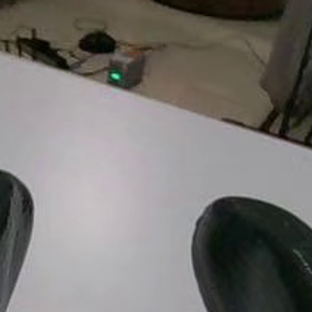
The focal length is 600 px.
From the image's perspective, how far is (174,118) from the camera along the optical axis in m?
0.352

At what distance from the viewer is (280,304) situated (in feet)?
0.242

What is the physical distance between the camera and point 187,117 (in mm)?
356

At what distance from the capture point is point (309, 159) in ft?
1.070

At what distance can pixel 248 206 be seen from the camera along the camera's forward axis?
92 millimetres

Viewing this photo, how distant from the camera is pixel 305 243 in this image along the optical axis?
0.076m

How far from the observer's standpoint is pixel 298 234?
7.8 centimetres

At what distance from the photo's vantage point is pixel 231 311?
8.5 centimetres

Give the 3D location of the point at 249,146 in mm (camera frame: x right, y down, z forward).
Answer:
(49, -5, 332)

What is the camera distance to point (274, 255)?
7.8 cm
